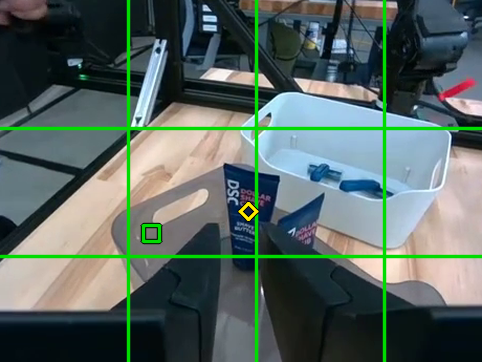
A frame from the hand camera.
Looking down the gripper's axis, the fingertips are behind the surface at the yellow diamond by 15.5 centimeters.
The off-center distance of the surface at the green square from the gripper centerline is 6.2 centimeters left.
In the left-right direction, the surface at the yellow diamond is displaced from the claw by 1.8 centimeters right.
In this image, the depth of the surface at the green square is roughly 28.2 centimeters.
